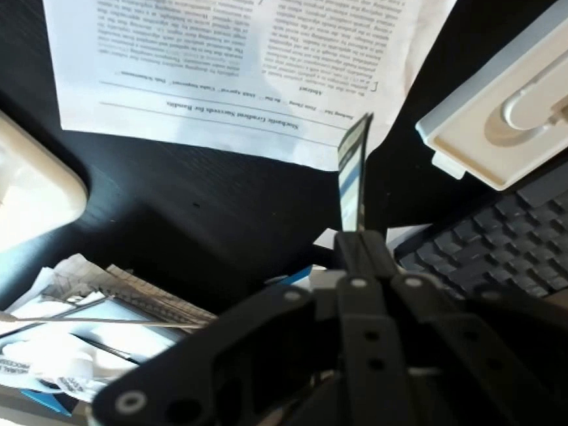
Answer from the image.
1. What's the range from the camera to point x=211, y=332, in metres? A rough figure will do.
around 0.11 metres
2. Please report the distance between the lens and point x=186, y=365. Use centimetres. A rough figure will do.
around 9 centimetres
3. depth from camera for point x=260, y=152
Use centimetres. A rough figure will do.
around 34 centimetres
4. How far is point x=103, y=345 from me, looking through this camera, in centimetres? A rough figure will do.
around 46 centimetres
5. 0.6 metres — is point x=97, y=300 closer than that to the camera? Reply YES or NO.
YES
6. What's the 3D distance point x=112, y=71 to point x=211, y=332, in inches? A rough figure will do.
around 9 inches
